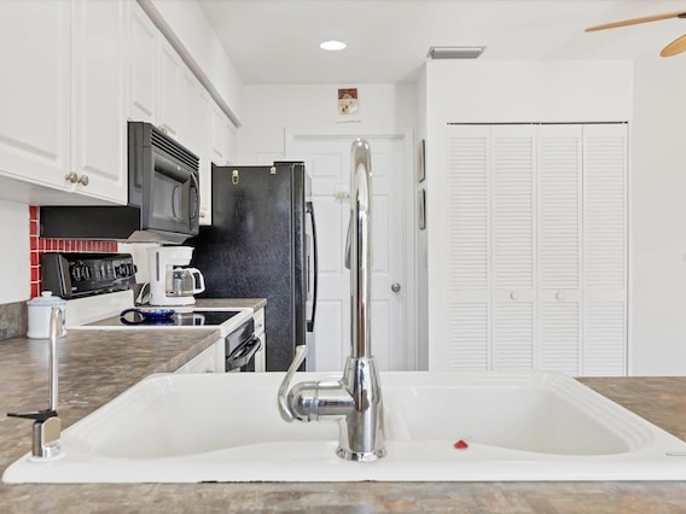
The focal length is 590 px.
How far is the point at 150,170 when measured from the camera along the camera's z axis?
80.7 inches

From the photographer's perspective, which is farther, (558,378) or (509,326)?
(509,326)

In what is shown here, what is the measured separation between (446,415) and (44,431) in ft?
2.38

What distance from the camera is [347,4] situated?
298cm

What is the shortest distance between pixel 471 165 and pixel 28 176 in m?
3.07

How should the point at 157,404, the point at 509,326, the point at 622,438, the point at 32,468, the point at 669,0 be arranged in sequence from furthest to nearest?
the point at 509,326
the point at 669,0
the point at 157,404
the point at 622,438
the point at 32,468

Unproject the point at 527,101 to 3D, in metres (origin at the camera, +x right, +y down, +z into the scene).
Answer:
(1.23, -1.04, 3.96)

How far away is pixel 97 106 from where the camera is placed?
177 centimetres

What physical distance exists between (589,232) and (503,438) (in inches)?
126

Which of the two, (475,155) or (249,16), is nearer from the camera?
(249,16)

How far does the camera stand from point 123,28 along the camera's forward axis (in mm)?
1983

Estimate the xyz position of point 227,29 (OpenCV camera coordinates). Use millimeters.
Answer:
(-640, -1264, 3287)

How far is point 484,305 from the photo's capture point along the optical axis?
396 cm

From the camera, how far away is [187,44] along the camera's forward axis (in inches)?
105

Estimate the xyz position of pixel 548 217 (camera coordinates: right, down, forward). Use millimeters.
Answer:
(1381, -263, 3983)

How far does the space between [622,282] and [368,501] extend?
12.7 feet

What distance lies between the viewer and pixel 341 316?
4.46 metres

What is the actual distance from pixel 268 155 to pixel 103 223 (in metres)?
2.41

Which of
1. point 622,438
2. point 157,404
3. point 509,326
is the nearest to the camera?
point 622,438

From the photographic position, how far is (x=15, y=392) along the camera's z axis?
43.6 inches

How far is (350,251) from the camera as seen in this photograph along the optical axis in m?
0.80

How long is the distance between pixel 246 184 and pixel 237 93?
1.14 m

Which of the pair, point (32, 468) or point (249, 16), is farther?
point (249, 16)
